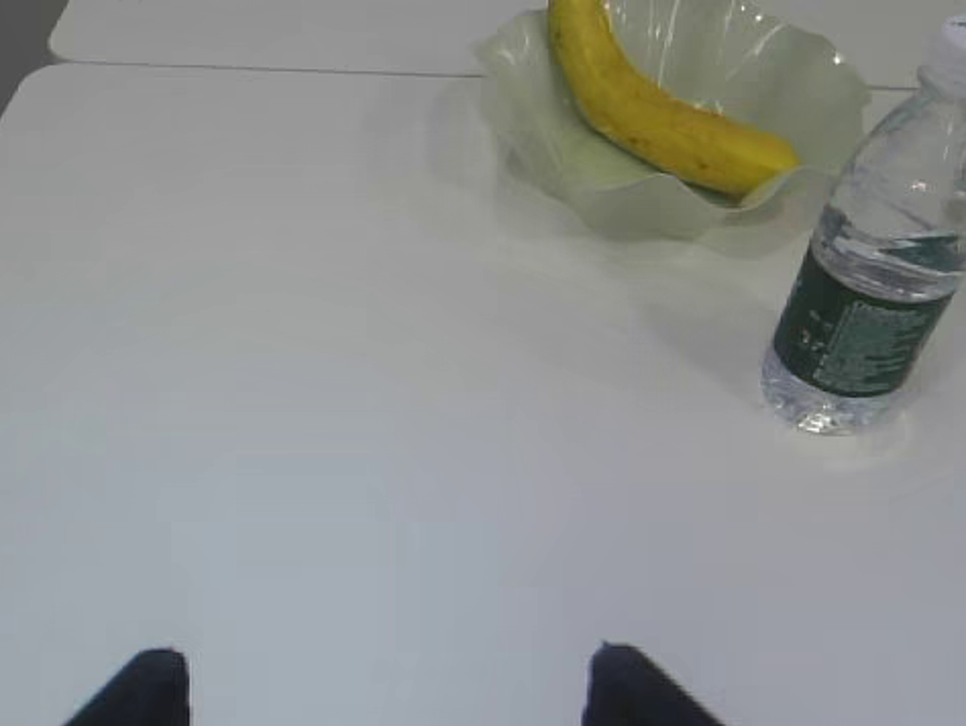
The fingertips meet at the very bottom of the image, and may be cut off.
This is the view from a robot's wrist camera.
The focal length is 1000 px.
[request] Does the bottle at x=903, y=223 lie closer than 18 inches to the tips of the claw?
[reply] Yes
